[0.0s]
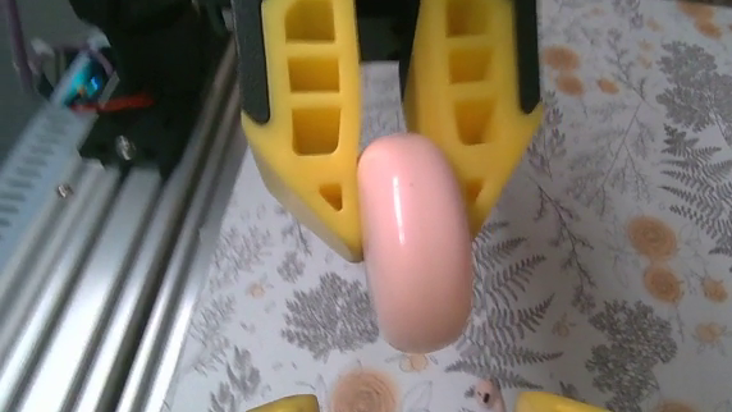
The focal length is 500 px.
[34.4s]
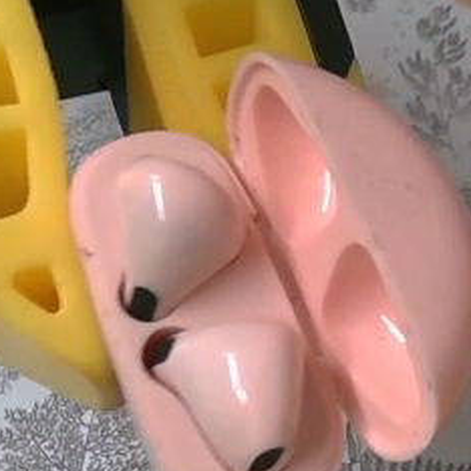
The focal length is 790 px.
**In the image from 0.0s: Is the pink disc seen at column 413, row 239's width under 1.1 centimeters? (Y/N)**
N.

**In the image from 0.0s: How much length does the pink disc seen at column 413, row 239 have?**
4.6 centimeters.

